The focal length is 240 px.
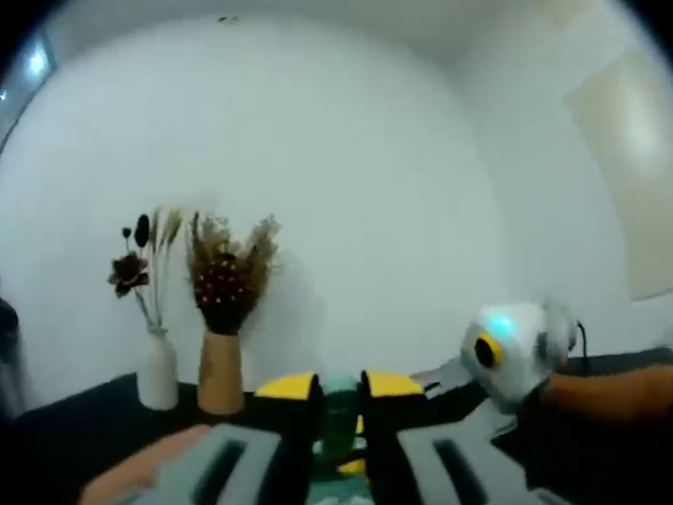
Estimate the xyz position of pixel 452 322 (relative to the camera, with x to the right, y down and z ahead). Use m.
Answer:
(0.350, 0.210, 0.646)

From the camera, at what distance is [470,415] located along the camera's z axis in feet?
0.420

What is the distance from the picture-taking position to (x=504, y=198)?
829mm

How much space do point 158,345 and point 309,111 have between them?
2.438 ft

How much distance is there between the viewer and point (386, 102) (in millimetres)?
806

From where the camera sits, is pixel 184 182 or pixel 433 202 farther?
pixel 433 202

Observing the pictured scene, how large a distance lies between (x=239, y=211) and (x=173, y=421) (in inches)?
18.38

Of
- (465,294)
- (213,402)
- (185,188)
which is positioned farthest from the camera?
(465,294)

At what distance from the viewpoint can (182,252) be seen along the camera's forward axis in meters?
0.474

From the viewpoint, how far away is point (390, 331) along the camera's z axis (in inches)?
22.83

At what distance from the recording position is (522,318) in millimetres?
117

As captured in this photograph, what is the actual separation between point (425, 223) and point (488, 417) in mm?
637

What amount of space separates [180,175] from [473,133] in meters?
1.252

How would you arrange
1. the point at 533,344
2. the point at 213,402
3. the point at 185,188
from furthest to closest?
the point at 185,188
the point at 213,402
the point at 533,344

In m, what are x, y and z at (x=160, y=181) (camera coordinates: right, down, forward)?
(-0.461, -0.188, 0.489)

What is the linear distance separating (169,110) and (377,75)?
851mm

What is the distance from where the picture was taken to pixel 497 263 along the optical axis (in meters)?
0.775

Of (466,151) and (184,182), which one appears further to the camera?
(466,151)

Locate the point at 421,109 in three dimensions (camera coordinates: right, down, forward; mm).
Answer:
(367, -624, 868)

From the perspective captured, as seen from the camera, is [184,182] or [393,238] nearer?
[184,182]

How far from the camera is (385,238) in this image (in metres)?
0.639

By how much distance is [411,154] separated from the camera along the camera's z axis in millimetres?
764

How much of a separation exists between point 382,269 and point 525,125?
35.67 inches
